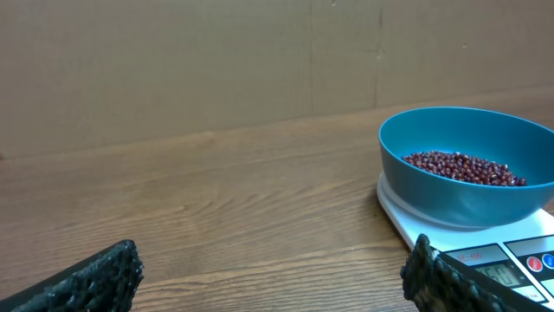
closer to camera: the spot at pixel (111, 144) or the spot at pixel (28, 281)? spot at pixel (28, 281)
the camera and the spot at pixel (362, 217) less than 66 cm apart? Yes
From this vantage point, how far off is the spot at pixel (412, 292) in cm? 9.4
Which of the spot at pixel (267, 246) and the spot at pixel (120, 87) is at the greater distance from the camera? spot at pixel (120, 87)
